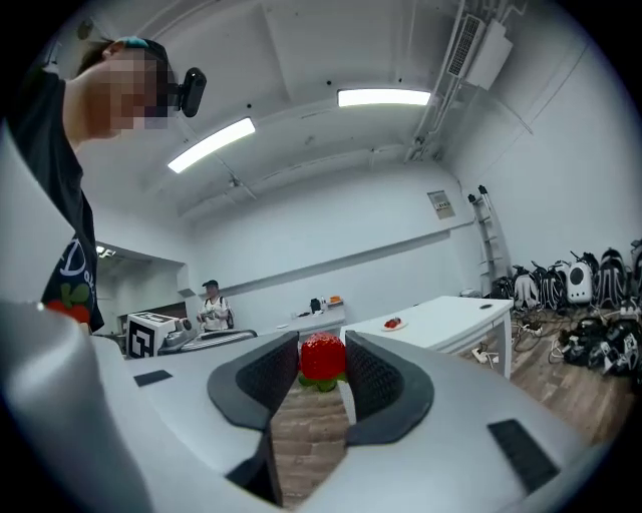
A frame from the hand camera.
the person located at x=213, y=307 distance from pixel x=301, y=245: 1.63m
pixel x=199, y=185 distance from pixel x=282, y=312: 2.75m
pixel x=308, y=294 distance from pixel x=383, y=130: 3.10m
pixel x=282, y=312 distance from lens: 2.37m
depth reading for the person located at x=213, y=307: 1.84m
